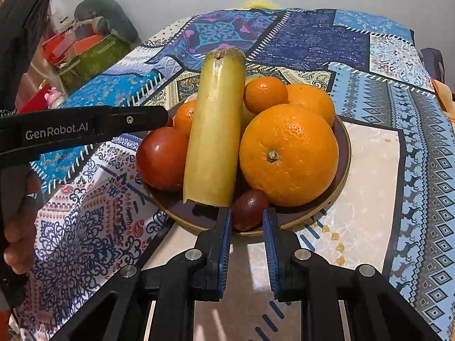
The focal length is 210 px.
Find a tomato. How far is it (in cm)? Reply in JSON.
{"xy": [163, 159], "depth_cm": 13.7}
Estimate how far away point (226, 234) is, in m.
0.097
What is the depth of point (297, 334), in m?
0.097
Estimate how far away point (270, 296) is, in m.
0.115
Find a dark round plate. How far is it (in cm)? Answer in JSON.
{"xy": [345, 155], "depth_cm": 15.8}
